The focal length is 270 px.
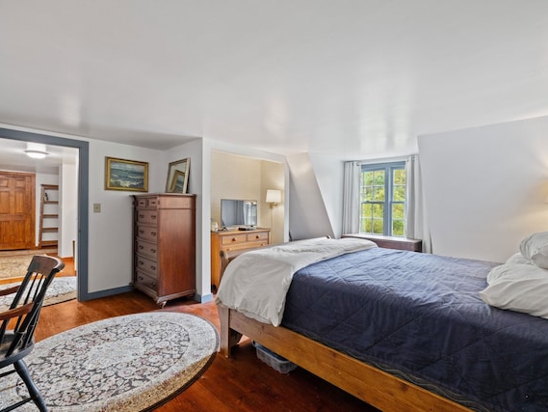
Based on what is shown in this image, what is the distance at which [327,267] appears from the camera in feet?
6.66

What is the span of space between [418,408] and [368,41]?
188 cm

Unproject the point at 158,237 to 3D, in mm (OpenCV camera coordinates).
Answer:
(-1472, 406, 3482)

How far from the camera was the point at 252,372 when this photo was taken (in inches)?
81.9

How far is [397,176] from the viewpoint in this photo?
16.1 ft

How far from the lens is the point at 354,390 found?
5.00 ft

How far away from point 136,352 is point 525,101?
3900mm

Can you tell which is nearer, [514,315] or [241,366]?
[514,315]

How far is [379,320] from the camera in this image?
4.75 ft

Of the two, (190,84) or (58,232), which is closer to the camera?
(190,84)

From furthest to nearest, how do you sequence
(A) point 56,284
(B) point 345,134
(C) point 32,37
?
1. (A) point 56,284
2. (B) point 345,134
3. (C) point 32,37

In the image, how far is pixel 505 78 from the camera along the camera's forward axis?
1.81 metres

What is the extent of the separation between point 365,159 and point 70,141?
4675mm

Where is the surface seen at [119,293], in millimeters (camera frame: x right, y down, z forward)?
(-2233, 1273, 3977)

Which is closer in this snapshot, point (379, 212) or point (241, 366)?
point (241, 366)

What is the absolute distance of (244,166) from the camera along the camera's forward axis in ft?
17.4

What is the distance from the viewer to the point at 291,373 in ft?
6.82

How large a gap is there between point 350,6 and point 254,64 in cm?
69

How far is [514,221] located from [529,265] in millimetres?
1958

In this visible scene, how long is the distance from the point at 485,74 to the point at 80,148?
14.5 feet

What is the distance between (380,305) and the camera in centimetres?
146

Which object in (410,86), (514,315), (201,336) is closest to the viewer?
(514,315)

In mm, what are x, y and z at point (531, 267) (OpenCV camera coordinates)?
(1404, 336, 1422)
